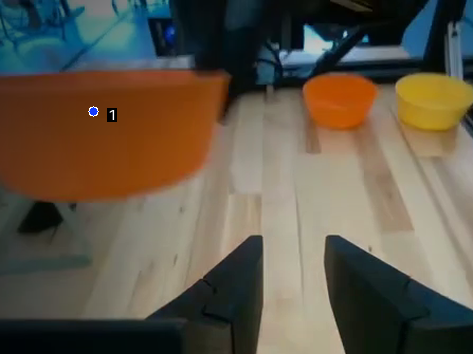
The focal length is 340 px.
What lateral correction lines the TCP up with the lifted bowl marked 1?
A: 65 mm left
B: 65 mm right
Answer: A
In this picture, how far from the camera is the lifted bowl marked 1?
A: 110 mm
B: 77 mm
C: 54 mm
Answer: A
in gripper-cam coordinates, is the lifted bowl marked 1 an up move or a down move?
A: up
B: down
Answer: A
